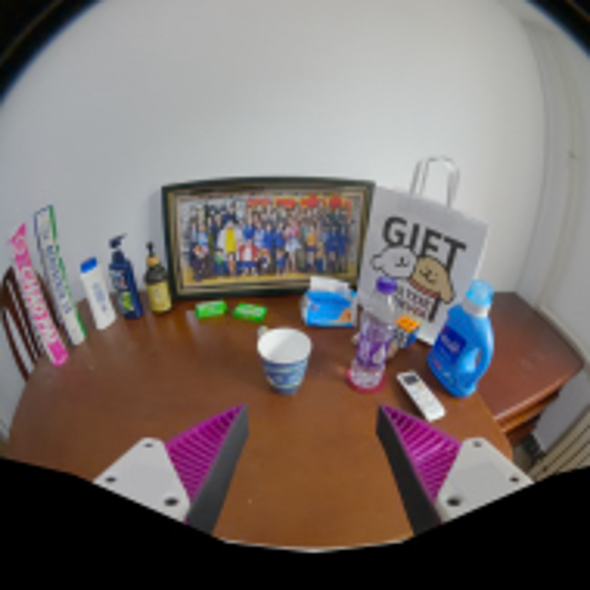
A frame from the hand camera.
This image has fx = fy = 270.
[request] Does the white GIFT bag at (423, 265) appear closer to the camera than the spot at pixel (523, 237) in this picture?
[reply] Yep.
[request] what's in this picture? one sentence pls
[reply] A gripper with two magenta-lined fingers faces a brown table holding a cup, bottles, boxes, a bag and a framed group photo against a white wall.
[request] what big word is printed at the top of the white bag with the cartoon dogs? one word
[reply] GIFT
[request] For my depth test, please say which of the purple label at (374, 336) and the point at (184, 380) is the farther object.
[reply] point at (184, 380)
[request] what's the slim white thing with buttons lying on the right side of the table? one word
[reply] Remote
